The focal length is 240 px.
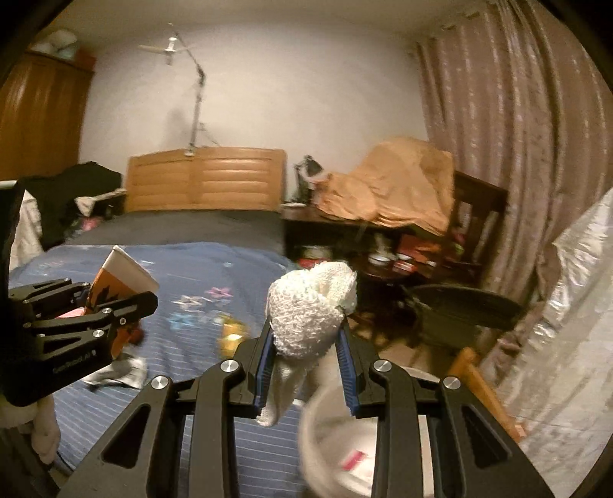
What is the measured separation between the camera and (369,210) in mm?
1363

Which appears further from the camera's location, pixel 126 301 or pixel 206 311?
pixel 206 311

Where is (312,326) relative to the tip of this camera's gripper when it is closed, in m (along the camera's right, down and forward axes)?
(0.001, -0.008, -0.028)

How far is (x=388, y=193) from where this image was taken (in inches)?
56.46

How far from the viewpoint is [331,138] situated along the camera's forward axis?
180.6cm

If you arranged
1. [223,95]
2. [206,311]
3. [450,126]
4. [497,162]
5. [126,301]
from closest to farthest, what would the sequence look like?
[126,301], [206,311], [497,162], [450,126], [223,95]

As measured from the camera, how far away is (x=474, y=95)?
931 mm

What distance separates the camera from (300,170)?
1844mm

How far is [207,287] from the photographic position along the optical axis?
0.618m

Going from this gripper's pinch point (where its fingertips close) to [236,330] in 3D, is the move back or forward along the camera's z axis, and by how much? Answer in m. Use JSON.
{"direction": "forward", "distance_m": 0.268}

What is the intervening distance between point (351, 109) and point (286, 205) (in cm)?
106.8

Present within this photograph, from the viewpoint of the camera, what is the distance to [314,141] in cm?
180.1

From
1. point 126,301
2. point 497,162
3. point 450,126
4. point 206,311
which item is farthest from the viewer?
point 450,126

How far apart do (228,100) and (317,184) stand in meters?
1.083

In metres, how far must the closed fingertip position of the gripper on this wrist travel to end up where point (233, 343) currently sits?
0.289

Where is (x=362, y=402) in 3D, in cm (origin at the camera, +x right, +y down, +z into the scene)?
(1.7, 4.4, 6.3)

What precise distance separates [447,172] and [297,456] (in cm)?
163.6

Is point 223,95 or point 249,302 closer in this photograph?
point 249,302

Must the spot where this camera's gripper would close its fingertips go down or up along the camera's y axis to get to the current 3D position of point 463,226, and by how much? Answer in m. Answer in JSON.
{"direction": "up", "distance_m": 0.219}

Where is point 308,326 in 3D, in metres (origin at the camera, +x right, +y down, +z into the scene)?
(0.001, 0.029, 0.101)

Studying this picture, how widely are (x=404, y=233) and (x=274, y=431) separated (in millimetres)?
1298

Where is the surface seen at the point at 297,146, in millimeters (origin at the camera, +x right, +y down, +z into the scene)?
(-78, -953, 1801)

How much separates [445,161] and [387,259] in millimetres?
892

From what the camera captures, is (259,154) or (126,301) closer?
(126,301)

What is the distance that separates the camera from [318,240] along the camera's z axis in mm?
1421

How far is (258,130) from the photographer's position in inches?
67.34

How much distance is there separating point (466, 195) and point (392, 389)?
1105 millimetres
